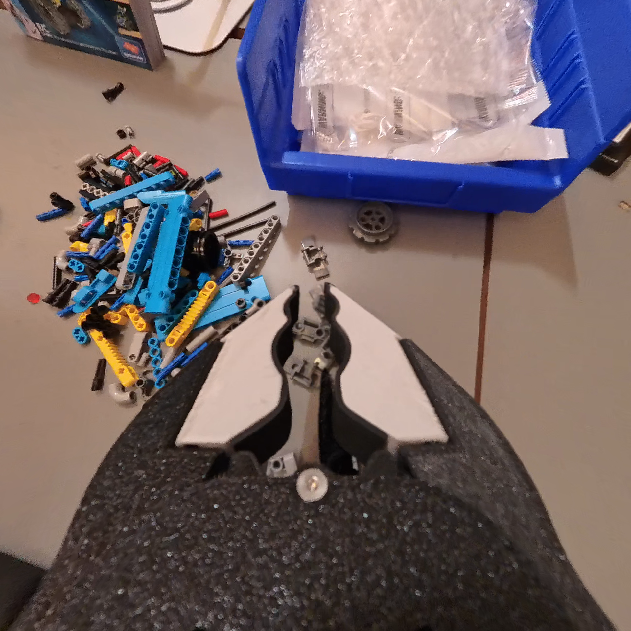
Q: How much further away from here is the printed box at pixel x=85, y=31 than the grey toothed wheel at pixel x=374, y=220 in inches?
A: 2.6
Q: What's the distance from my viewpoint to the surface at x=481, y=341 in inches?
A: 7.8
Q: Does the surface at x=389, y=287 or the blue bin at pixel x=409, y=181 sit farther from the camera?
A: surface at x=389, y=287
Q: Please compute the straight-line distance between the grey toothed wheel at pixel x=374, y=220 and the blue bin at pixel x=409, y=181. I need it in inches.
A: 1.7
